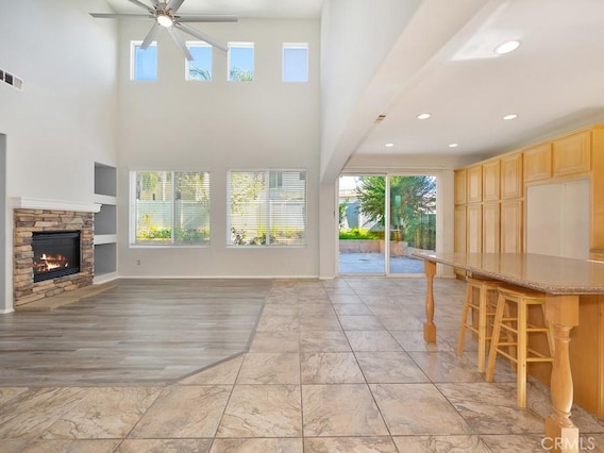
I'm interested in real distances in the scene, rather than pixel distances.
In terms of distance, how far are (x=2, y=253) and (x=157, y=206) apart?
274 centimetres

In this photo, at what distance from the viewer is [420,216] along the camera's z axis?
22.3 ft

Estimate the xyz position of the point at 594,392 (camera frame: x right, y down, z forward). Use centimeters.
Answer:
(173, 99, 190)

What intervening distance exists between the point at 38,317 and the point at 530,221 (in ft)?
21.6

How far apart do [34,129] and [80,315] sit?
2647 millimetres

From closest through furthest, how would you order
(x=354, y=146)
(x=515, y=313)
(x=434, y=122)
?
1. (x=515, y=313)
2. (x=354, y=146)
3. (x=434, y=122)

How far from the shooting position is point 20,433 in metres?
1.74

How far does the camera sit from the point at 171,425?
1.79 m

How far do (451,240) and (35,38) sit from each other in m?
7.75

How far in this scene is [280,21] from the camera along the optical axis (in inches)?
251

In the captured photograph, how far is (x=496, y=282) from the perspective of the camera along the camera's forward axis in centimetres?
245

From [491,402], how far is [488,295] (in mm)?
1084

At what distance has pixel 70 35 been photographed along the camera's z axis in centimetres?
507

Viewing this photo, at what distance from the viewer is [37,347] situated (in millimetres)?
2918

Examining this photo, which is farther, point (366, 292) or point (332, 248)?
point (332, 248)

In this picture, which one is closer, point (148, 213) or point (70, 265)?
point (70, 265)

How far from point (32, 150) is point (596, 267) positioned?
6.14 m

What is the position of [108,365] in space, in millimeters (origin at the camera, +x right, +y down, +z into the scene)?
(-1551, 1113, 2555)

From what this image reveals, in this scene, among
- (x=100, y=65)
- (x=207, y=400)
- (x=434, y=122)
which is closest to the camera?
(x=207, y=400)

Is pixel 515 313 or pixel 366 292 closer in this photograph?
pixel 515 313

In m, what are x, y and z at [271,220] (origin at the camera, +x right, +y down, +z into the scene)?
(-0.63, -0.12, 6.57)

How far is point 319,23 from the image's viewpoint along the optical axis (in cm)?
638

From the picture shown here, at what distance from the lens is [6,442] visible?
65.3 inches
